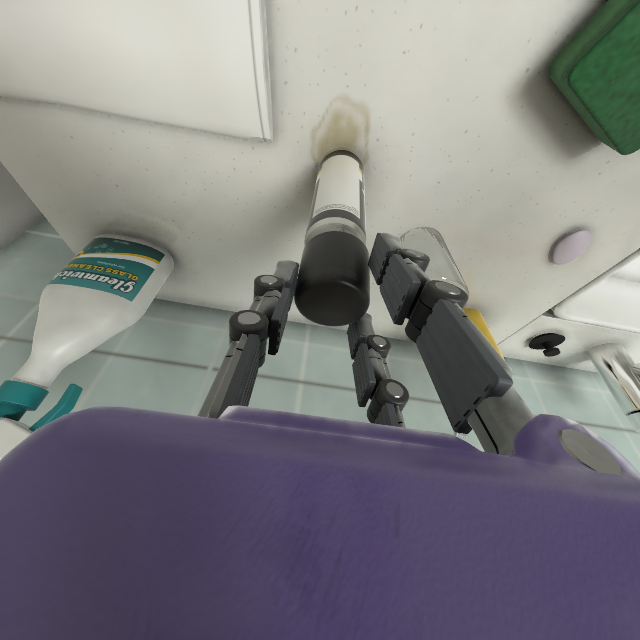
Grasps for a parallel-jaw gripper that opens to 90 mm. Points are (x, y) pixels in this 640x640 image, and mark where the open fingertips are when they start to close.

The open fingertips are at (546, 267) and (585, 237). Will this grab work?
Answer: No

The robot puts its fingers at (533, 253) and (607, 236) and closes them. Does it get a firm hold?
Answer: Yes

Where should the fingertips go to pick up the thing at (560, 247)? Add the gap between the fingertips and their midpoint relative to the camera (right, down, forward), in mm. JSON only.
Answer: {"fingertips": [[541, 252], [598, 239]], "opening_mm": 53, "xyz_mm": [296, -88, 296]}

